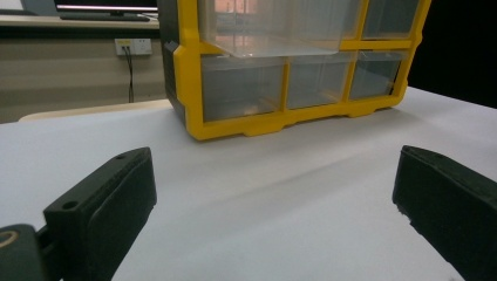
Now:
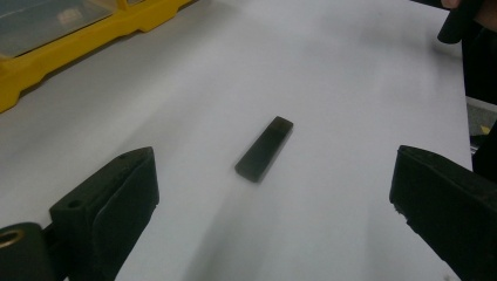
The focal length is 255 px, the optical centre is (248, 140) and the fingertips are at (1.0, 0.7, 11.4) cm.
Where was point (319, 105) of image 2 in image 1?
out of view
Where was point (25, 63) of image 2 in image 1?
[292, 113]
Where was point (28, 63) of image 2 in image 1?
[294, 114]
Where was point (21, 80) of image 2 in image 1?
[287, 120]
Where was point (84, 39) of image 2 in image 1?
[320, 110]
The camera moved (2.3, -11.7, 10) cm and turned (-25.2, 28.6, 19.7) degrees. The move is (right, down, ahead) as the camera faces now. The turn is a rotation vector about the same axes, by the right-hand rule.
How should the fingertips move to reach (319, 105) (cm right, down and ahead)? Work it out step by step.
Same point in image 1: out of view, so can't triangulate
Estimated depth ≈ 23.4 cm
Right of the camera = (x − centre x) × depth ÷ focal length = (319 − 248) × 23.4 ÷ 255 = 6.5 cm
Down from the camera = (y − centre y) × depth ÷ focal length = (105 − 140) × 23.4 ÷ 255 = -3.2 cm
Offset = (right, down, depth) − fingertips = (6.5, -3.2, 23.4) − (1.0, 0.7, 11.4) = (5.5, -3.9, 12.0) cm
Between the fingers? no
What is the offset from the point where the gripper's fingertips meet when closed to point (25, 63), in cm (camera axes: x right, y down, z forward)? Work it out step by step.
Same point in image 1: (292, 113)
Lens distortion: small
Corrected for the turn = (292, 113) rotated by (25.2, -28.6, -19.7) degrees = (119, -12)
Shift in x = 119 − 25 = 94 px
Pixels from centre = 119 − 248 = -129 px
Depth = (focal length × move right − pixels from centre × move ahead) ÷ shift = (255 × 2.3 − (-129) × 10) ÷ 94 = (586.5 − (-1290)) ÷ 94 = 1876.5 ÷ 94 = 20.0 cm
Right of the camera ≈ -17.7 cm
Down from the camera ≈ -6.1 cm
Offset = (right, down, depth) − fingertips = (-17.7, -6.1, 20.0) − (1.0, 0.7, 11.4) = (-18.7, -6.8, 8.6) cm
Between the fingers? no
